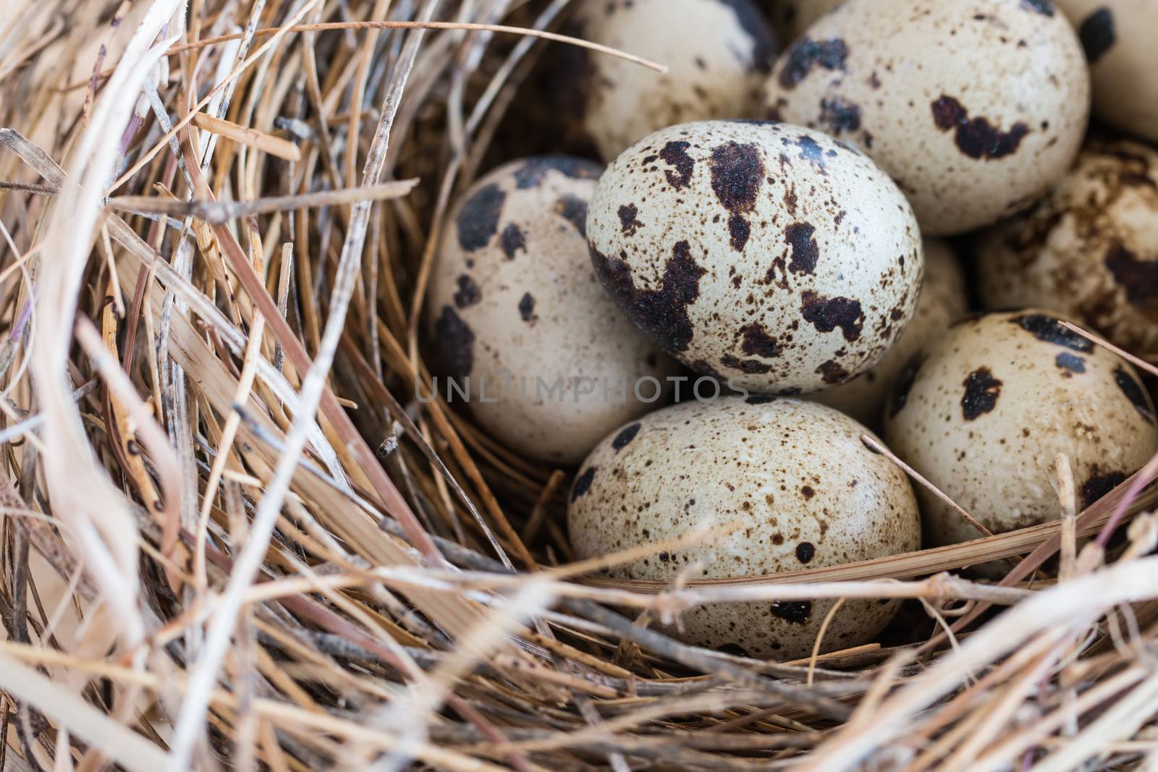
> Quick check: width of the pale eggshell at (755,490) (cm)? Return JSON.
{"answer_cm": 2}
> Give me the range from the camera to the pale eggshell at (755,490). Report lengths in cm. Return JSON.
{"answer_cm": 12}
